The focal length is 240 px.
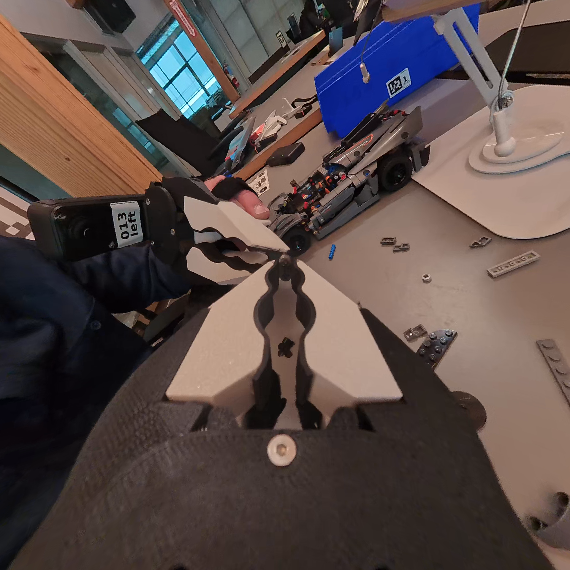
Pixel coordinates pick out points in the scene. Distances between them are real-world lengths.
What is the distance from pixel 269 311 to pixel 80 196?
2.812 feet

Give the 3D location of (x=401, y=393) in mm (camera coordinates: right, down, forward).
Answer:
(32, 29, 65)

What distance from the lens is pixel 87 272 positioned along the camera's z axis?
1.248ft

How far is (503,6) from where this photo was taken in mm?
733

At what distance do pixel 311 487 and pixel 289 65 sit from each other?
202.0 centimetres

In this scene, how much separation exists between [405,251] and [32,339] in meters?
0.446

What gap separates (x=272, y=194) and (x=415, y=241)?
40.4cm

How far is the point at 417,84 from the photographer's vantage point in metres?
0.470

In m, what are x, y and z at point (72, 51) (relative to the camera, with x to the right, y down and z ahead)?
(-2.747, -3.019, 3.088)

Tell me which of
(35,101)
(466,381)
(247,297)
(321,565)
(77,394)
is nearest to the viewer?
(321,565)

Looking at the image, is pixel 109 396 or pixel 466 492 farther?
pixel 109 396

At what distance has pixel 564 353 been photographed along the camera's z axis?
0.486 ft

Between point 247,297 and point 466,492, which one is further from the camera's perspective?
point 247,297

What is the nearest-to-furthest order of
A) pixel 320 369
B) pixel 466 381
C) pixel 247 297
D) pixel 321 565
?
pixel 321 565 < pixel 320 369 < pixel 247 297 < pixel 466 381

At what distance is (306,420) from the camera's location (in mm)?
214

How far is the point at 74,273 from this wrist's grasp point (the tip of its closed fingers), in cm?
38.8

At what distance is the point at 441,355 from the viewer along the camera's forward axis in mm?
183

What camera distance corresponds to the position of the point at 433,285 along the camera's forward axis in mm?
222

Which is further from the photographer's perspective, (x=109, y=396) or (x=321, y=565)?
(x=109, y=396)

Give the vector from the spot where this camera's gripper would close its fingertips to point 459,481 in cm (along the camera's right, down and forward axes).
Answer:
(3.5, 5.5, -10.4)

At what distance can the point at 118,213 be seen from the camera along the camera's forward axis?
0.207 metres

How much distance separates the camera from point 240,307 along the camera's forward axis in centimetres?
9.4

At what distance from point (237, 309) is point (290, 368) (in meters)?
0.183

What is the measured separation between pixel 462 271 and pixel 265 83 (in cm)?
188.2

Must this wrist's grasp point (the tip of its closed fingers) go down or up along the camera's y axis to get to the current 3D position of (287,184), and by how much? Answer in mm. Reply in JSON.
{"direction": "up", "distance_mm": 224}

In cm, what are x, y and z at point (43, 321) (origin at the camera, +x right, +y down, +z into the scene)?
(-30.9, 4.6, 30.6)

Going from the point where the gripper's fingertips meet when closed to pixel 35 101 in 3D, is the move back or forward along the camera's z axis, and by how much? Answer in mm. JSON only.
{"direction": "forward", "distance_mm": 385}
